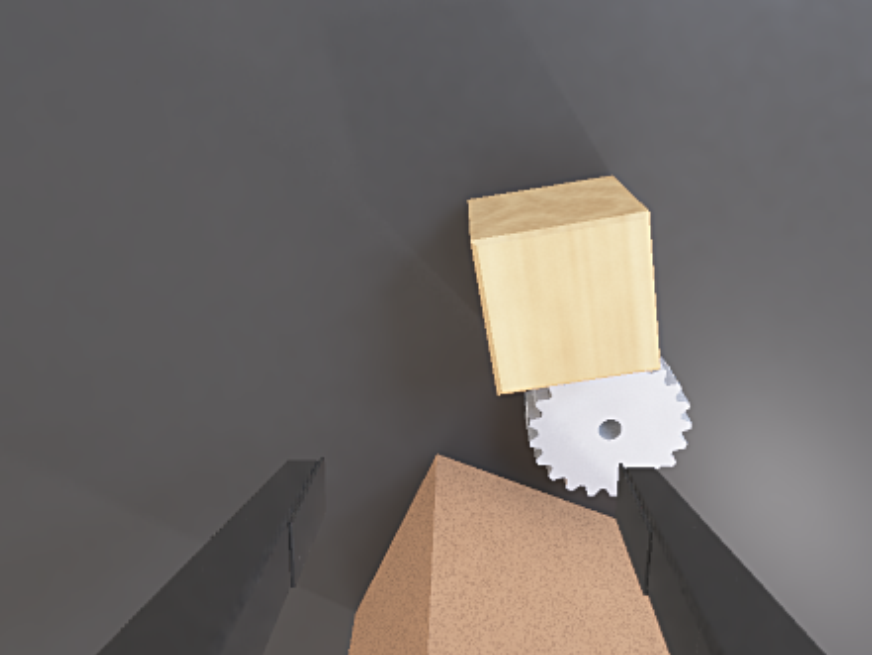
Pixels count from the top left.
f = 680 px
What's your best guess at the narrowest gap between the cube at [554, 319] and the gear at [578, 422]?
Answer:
0.3 inches.
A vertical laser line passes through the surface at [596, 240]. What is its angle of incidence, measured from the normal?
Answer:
0 degrees.
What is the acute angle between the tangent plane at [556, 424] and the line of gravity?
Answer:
90 degrees.
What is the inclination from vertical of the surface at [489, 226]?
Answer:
0 degrees.
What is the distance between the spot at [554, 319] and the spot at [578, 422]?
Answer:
2.3 inches.
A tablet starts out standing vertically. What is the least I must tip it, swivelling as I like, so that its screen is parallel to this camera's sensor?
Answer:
65 degrees.
